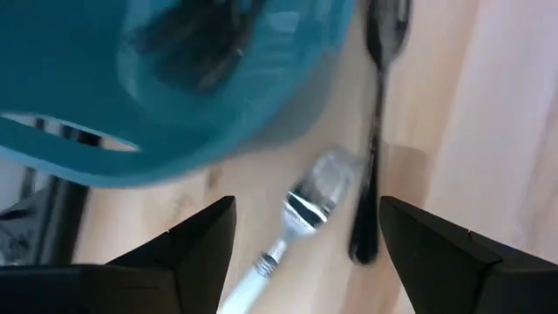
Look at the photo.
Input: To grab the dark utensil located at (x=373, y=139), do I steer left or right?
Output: right
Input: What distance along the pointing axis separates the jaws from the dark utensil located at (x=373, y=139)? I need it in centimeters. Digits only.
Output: 5.5
